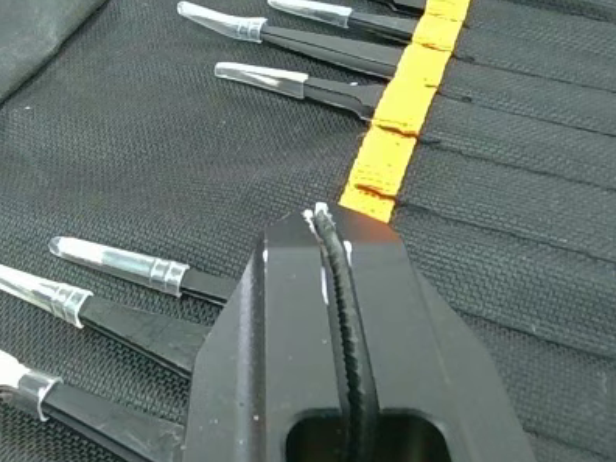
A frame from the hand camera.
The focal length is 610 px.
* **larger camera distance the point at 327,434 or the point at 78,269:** The point at 78,269.
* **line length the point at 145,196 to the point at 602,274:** 91 millimetres.
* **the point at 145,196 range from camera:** 133 millimetres.
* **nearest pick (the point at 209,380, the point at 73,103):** The point at 209,380.
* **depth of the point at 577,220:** 119 millimetres.
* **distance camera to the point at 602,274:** 111 millimetres.
